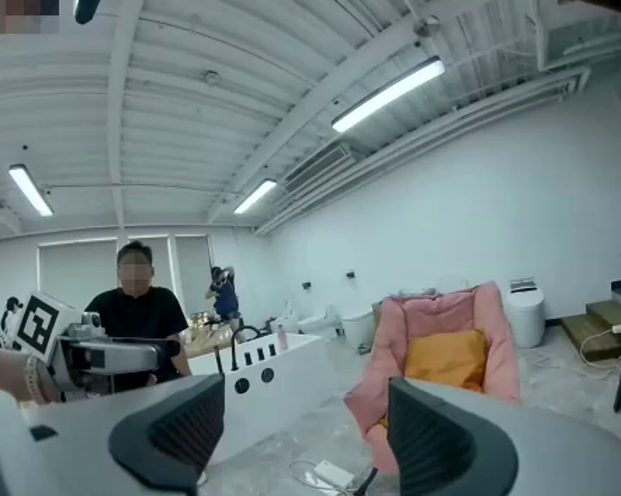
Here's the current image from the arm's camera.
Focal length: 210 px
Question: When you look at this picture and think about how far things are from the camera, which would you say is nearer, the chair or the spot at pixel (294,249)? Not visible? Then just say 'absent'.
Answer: That would be the chair.

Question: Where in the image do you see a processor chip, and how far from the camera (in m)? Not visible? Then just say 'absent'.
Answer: absent

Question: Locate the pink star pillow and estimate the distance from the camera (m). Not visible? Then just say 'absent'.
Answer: absent

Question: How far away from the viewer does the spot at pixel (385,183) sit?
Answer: 3.15 m or so.

